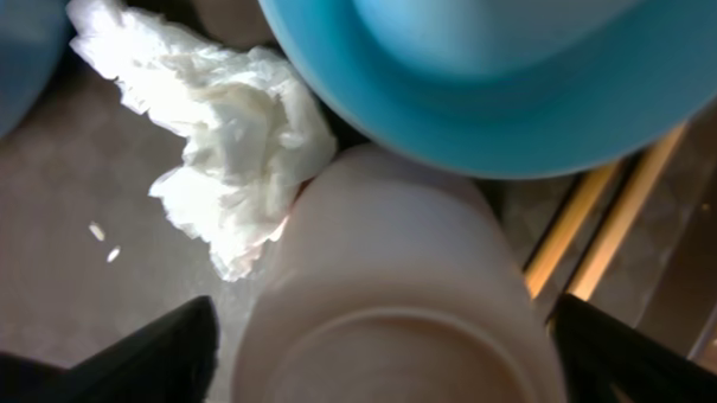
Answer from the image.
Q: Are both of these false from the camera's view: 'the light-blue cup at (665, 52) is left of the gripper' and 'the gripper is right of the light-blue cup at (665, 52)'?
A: Yes
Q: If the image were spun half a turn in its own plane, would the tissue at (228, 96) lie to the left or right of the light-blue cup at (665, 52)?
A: Right
